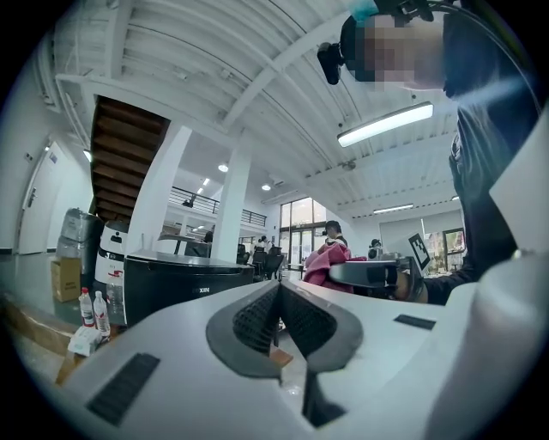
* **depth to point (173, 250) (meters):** 1.28
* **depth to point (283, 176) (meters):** 2.42
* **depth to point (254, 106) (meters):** 1.35
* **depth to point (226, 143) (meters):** 1.64
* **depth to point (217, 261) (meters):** 0.54
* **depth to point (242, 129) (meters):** 1.70
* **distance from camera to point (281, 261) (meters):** 2.67
